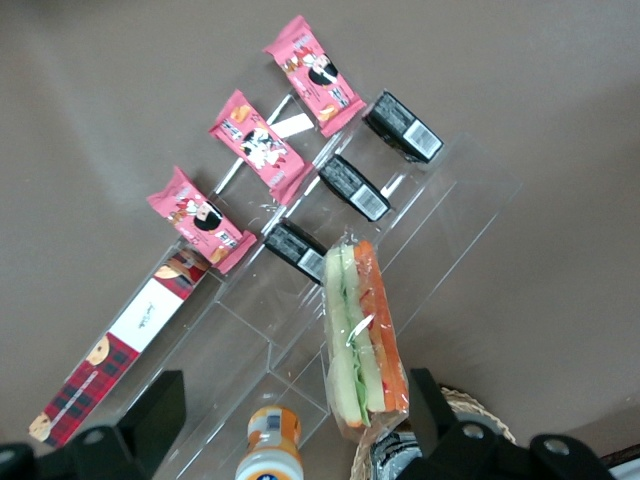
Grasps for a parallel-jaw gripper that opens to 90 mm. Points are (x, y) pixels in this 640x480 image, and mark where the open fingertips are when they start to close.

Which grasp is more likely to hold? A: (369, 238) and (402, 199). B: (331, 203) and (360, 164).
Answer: B

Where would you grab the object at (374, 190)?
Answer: [[333, 208], [367, 168]]

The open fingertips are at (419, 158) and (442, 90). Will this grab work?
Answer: No

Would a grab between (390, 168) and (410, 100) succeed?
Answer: Yes

